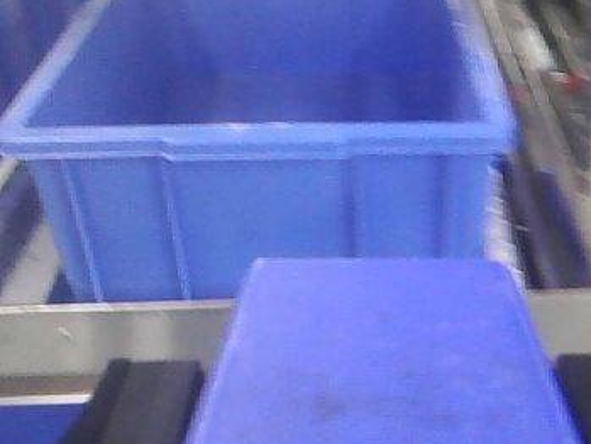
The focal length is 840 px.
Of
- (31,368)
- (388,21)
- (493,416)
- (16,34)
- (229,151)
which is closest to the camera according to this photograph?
(493,416)

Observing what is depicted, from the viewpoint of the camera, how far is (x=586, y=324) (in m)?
0.725

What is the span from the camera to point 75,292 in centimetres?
70.5

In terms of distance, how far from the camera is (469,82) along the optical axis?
699 mm

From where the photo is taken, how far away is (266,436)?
0.088 meters

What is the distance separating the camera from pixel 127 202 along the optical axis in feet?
2.112

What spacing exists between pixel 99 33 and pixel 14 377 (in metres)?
0.319

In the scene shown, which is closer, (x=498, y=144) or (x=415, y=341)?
(x=415, y=341)

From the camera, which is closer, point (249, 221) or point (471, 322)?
point (471, 322)

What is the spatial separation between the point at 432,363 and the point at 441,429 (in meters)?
0.011

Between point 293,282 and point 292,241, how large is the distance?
1.742 feet

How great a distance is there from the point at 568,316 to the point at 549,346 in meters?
0.036

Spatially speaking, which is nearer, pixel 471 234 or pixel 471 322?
pixel 471 322

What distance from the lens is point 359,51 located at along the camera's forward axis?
110.2 centimetres

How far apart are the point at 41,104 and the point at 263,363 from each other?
0.593m

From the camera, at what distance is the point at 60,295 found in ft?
2.474

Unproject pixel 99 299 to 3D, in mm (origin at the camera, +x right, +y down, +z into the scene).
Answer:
(-155, 61, 691)

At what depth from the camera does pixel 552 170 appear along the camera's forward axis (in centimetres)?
83.0

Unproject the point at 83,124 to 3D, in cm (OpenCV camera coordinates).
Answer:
(-18.0, -8.4, 73.9)

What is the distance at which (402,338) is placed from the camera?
10.1cm

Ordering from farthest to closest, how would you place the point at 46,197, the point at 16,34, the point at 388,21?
the point at 388,21 > the point at 16,34 > the point at 46,197

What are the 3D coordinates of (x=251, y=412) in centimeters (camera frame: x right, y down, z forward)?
(-0.5, 2.0, 9.1)

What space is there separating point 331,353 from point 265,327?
0.010 metres
